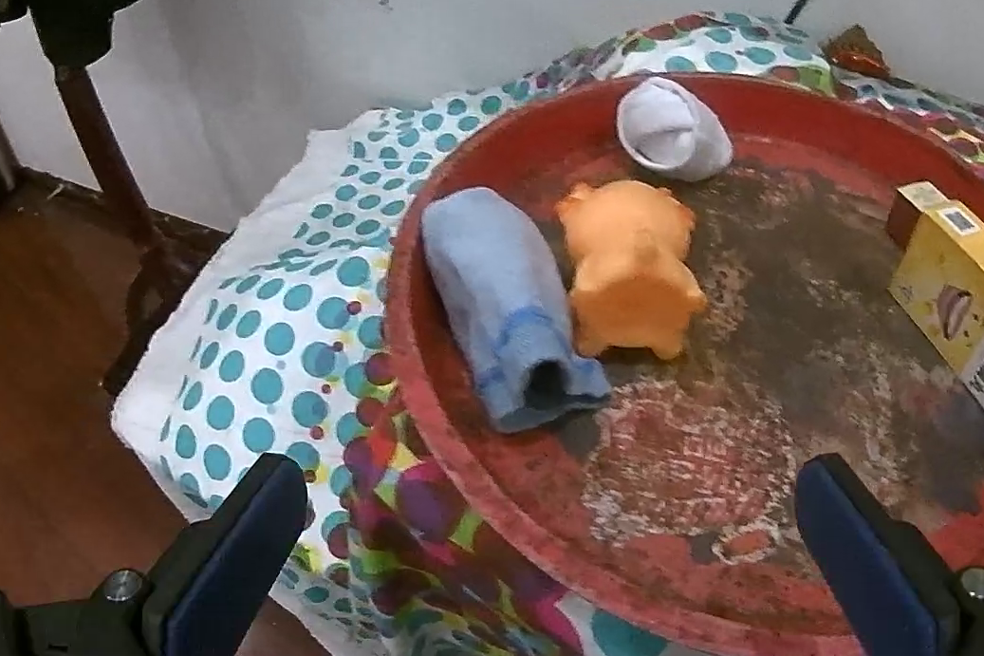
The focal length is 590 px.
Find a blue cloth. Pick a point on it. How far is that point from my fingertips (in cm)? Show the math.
Where the fingertips would meet: at (549, 443), depth ≈ 13.1 cm
Blue cloth: at (492, 265), depth ≈ 19.9 cm
Ahead = object depth − fingertip depth = 19.9 − 13.1 = 6.8 cm
Right of the fingertips ≈ -2.0 cm
Down from the fingertips ≈ -4.3 cm
Total distance = √(ahead² + right² + down²) = √(6.8² + (-2.0)² + (-4.3)²) = 8.3 cm
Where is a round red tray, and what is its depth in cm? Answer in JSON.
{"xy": [656, 505], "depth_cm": 18.5}
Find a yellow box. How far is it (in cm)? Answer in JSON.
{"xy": [982, 308], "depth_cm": 19.5}
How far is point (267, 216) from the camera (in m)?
0.547
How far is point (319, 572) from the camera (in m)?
0.311
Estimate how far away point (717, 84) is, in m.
0.338
